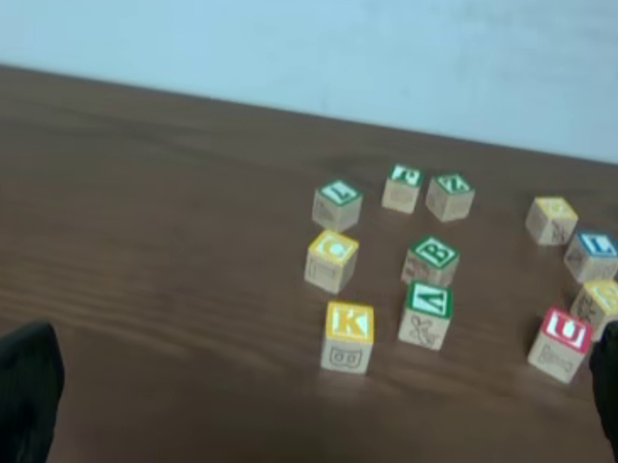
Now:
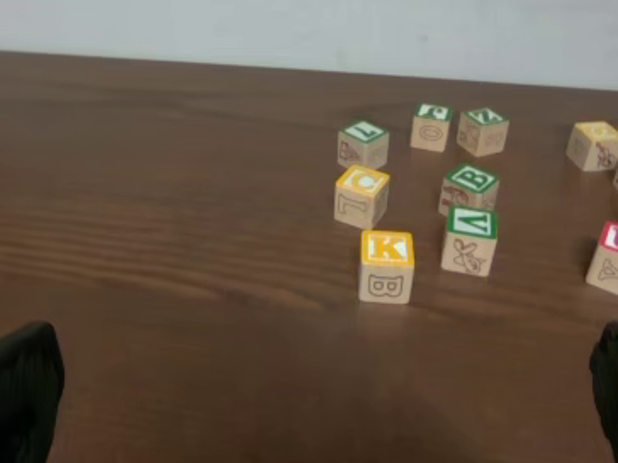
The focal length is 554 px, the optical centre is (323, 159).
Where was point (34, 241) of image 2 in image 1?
[19, 282]
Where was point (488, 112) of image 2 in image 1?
[456, 180]
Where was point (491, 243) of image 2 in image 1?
[445, 322]
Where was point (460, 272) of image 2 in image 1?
[416, 344]
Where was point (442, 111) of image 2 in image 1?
[414, 175]
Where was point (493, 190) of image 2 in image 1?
[452, 266]
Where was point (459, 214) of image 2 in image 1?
[418, 290]
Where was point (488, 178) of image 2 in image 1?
[449, 253]
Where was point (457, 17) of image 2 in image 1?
[438, 77]
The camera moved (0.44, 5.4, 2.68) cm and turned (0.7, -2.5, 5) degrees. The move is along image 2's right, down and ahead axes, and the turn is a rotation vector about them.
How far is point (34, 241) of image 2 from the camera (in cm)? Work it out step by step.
Same point in image 1: (19, 282)
Lens distortion: small
Without the rotation = (19, 282) rotated by (-0.7, 2.5, -5) degrees = (61, 311)
Shift in y = 311 - 241 = 70 px
Pixels from centre = 311 - 159 = 152 px
Depth = (focal length × move down - pixels from centre × move ahead) / shift = (554 × 5.4 - 152 × 2.68) / 70 = (2991.6 - 407.36) / 70 = 2584.24 / 70 = 36.9 cm
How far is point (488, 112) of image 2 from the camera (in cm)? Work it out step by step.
Same point in image 1: (456, 180)
Lens distortion: small
Without the rotation = (456, 180) rotated by (-0.7, 2.5, -5) degrees = (484, 174)
Shift in y = 174 - 112 = 62 px
Pixels from centre = 174 - 159 = 15 px
Depth = (focal length × move down - pixels from centre × move ahead) / shift = (554 × 5.4 - 15 × 2.68) / 62 = (2991.6 - 40.2) / 62 = 2951.4 / 62 = 47.6 cm
